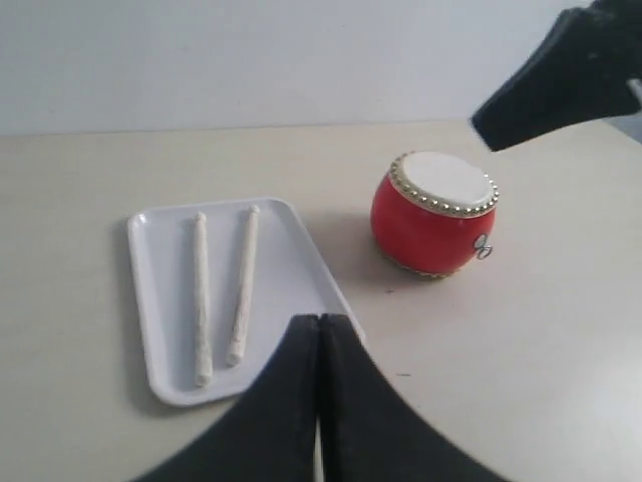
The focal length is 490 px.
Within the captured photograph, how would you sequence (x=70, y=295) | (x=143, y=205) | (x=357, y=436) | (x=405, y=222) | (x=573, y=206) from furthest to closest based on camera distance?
(x=573, y=206), (x=143, y=205), (x=405, y=222), (x=70, y=295), (x=357, y=436)

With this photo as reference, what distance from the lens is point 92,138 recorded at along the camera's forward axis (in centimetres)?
69.0

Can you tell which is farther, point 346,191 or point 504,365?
point 346,191

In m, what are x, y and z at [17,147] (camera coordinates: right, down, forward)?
(-0.389, -0.092, 0.644)

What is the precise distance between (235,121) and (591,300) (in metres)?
0.54

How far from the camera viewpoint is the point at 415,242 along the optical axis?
1.740 ft

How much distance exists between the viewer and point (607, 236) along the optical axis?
27.18 inches

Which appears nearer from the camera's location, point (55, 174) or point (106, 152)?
point (55, 174)

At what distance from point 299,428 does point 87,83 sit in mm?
687

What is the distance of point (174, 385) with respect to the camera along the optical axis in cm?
40.3

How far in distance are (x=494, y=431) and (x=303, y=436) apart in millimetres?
407

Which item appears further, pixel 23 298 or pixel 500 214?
pixel 500 214

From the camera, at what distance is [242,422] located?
2.85 inches

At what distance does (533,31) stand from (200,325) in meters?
0.76

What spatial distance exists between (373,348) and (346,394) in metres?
0.40

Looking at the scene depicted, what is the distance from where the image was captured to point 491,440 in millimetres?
411

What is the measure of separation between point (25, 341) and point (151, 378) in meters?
0.12

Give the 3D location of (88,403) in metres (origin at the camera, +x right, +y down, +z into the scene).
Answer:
(-0.177, 0.142, 0.383)

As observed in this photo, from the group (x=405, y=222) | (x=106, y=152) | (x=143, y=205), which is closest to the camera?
(x=405, y=222)

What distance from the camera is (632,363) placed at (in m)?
0.51

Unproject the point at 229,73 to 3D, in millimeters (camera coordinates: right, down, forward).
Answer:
(-129, -208, 714)

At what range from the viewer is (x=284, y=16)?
2.256 ft

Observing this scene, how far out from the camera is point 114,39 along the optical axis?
630 mm
